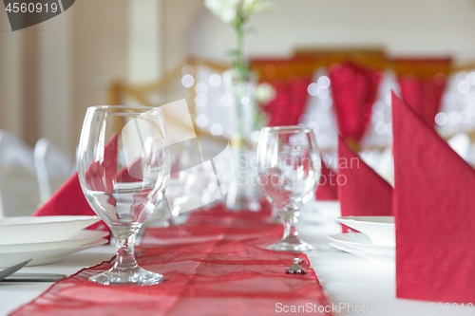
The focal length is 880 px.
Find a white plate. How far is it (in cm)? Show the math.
Location: (363, 244)
Endpoints: (330, 235), (395, 253)
Size in the image = √((395 - 330)² + (253 - 235)²) = 67 px
Physical size ≈ 6.8 cm
Distance = focal length · physical size / size in the image = 880 · 6.8 / 67 = 89.3 cm
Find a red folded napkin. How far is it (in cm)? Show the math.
Location: (75, 194)
Endpoints: (47, 215), (117, 136)
Size in the image = √((117 - 47)² + (215 - 136)²) = 106 px
Physical size ≈ 13.6 cm
Distance = focal length · physical size / size in the image = 880 · 13.6 / 106 = 112.9 cm
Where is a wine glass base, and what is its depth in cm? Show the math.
Location: (128, 277)
Endpoints: (89, 278), (162, 277)
Size in the image = √((162 - 89)² + (278 - 277)²) = 73 px
Physical size ≈ 6.5 cm
Distance = focal length · physical size / size in the image = 880 · 6.5 / 73 = 78.4 cm
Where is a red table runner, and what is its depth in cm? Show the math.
Location: (197, 275)
Endpoints: (14, 312), (308, 261)
Size in the image = √((308 - 14)² + (312 - 261)²) = 298 px
Physical size ≈ 26.8 cm
Distance = focal length · physical size / size in the image = 880 · 26.8 / 298 = 79.1 cm
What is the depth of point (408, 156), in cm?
75.2
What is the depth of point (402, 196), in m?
0.738
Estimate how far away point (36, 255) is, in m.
0.885
